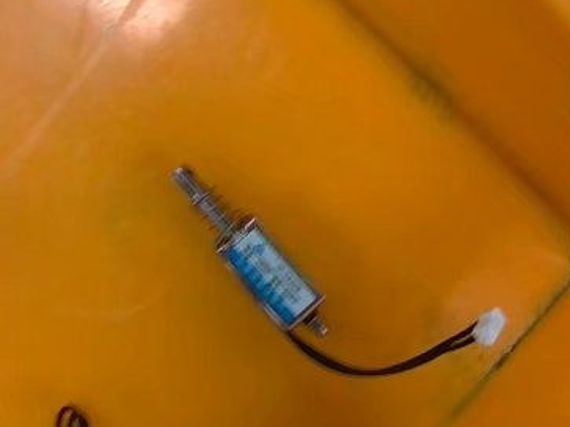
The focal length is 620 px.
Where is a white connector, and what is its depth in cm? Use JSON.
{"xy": [489, 328], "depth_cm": 19.1}
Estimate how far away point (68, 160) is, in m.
0.17
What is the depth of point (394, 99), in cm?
17.7
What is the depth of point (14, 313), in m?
0.17
